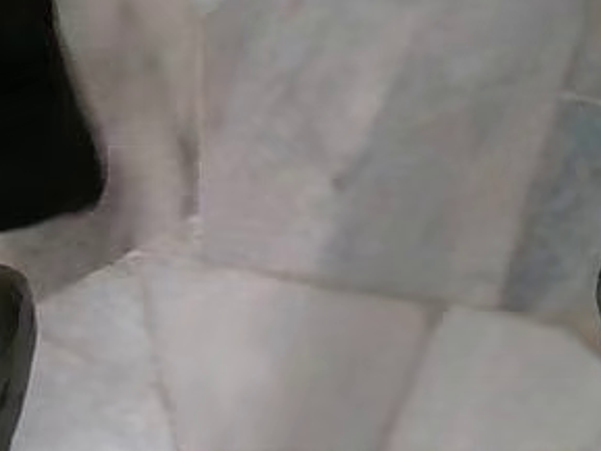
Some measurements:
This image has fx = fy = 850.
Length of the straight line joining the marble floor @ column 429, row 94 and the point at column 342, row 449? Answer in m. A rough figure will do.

about 0.28 meters

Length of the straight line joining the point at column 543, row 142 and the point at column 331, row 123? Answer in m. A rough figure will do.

about 0.16 meters

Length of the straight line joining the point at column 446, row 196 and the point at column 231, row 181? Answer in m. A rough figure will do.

about 0.16 meters

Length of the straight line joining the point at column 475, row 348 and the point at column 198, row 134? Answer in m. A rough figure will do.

about 0.26 meters

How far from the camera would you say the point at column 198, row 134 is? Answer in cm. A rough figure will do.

about 64 centimeters

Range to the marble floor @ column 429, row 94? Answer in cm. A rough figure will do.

about 66 centimeters

